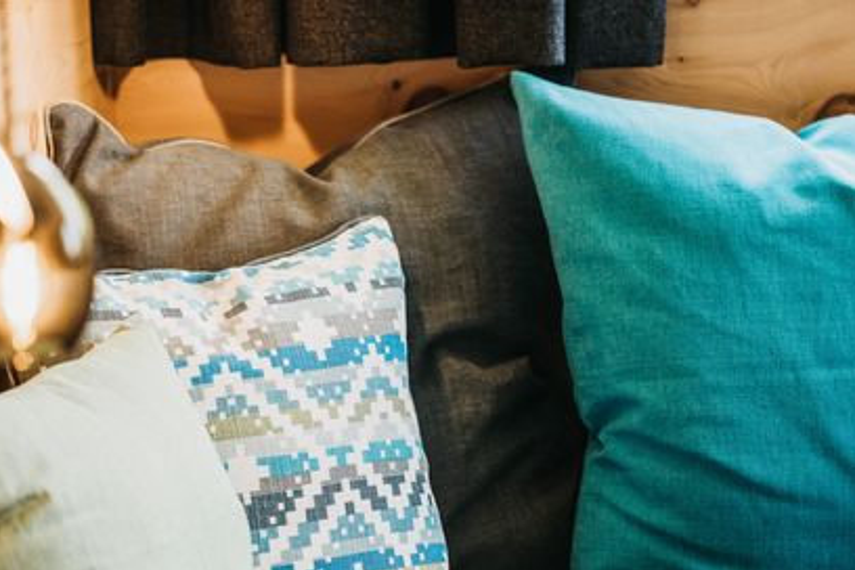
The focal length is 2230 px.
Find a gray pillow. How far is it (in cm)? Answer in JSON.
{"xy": [449, 296], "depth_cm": 219.9}
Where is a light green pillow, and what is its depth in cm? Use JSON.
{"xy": [78, 497], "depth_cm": 174.4}
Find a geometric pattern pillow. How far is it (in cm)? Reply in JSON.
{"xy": [317, 436], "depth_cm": 201.5}
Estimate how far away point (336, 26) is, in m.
2.299
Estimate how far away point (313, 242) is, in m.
2.165
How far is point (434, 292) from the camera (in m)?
2.196
